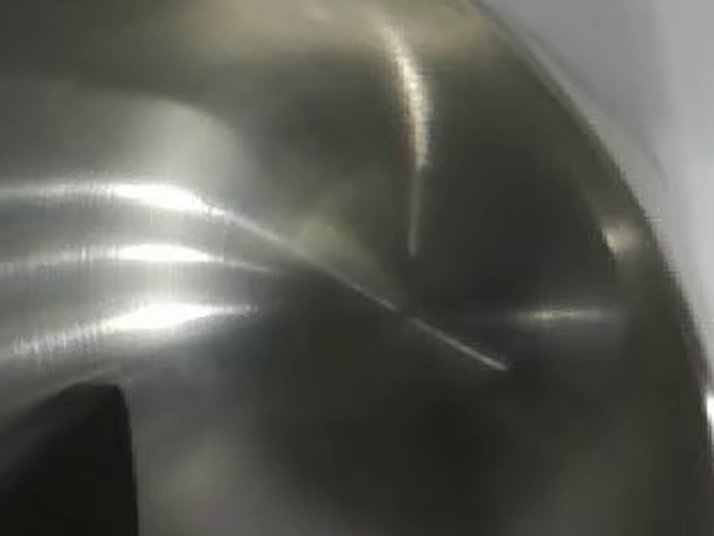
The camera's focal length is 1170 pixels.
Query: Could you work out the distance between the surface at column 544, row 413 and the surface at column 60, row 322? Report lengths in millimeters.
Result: 119 millimeters
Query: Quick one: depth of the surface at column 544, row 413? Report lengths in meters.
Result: 0.292 meters
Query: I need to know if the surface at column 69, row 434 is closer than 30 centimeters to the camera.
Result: Yes
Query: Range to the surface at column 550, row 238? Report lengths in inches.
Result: 11.1 inches
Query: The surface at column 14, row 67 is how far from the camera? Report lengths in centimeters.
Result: 26.0 centimeters
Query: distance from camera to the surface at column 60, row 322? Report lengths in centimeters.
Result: 29.5 centimeters
